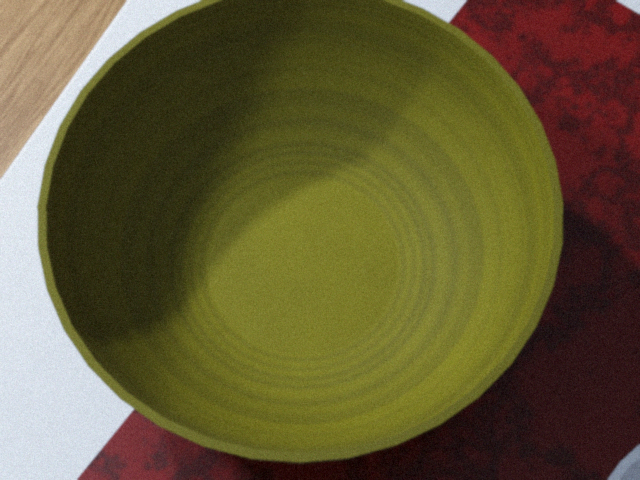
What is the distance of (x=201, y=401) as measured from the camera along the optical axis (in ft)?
1.556

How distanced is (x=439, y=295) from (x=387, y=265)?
0.076ft

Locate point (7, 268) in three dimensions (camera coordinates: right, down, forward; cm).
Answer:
(-11.6, 1.1, 51.6)

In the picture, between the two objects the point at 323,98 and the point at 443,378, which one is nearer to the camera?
the point at 443,378

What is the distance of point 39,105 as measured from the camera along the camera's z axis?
4.122ft

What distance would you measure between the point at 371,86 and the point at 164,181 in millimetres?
85

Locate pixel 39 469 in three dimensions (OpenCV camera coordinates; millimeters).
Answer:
(-98, 81, 487)

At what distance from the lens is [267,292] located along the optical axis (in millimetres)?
508

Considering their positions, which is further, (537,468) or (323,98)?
(323,98)

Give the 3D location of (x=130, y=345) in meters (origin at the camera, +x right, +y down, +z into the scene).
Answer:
(-0.065, 0.036, 0.478)

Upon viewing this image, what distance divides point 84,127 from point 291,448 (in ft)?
0.439

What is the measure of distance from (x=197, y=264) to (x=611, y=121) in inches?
6.69

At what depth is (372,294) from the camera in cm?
50.7

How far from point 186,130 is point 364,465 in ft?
0.460

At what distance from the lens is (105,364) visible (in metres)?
0.454

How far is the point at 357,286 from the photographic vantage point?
20.01 inches

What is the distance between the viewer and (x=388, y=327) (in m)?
0.501

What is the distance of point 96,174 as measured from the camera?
0.494 metres

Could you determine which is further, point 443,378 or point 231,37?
point 231,37

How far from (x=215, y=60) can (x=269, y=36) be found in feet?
0.072

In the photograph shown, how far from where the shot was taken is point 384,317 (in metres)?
0.503
